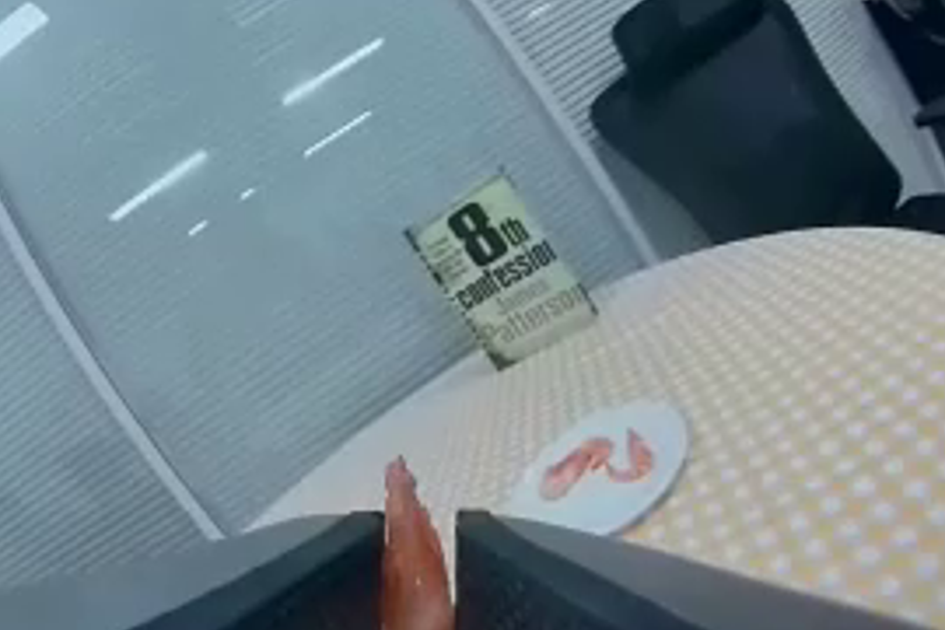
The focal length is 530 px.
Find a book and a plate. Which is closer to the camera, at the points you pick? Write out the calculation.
Book: at (491, 271), depth ~ 73.2 cm
Plate: at (596, 474), depth ~ 38.4 cm
Compare the depths: 38.4 < 73.2
Closer to the camera: plate
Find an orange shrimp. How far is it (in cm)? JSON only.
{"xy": [407, 617], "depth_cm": 9.9}
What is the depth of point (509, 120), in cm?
108.2
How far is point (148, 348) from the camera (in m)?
0.986
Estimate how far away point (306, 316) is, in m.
1.024
